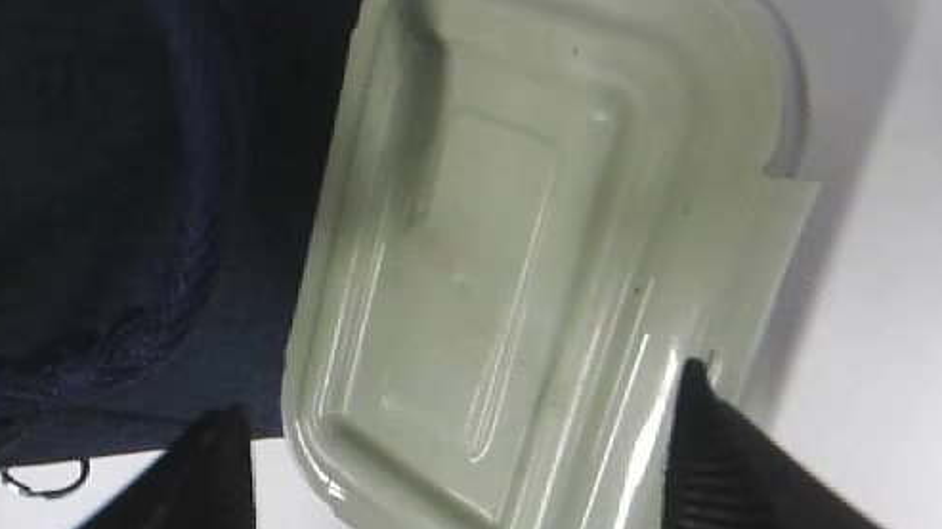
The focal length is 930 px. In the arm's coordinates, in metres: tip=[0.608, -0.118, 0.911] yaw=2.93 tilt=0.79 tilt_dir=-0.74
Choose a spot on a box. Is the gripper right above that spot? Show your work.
Box: pixel (541, 304)
Spot straight below the gripper: (703, 384)
Offset right in the image ≈ -0.031 m
Offset up in the image ≈ 0.014 m
Image right, in the arm's axes = (cos(yaw), sin(yaw)) = (cos(2.93), sin(2.93)) = (-0.978, 0.210)
Image up, in the arm's axes = (-sin(yaw), cos(yaw)) = (-0.210, -0.978)
Move = offset right · image right + offset up · image up = -0.031 · (-0.978, 0.210) + 0.014 · (-0.210, -0.978) = (0.027, -0.020) m
Target = tip + move = (0.608, -0.118) + (0.027, -0.020) = (0.635, -0.138) m
Distance to move = √(0.027² + (-0.020)²) = 0.034 m
Lined up (within 0.02 m)? 0.034 ≥ 0.02, so no
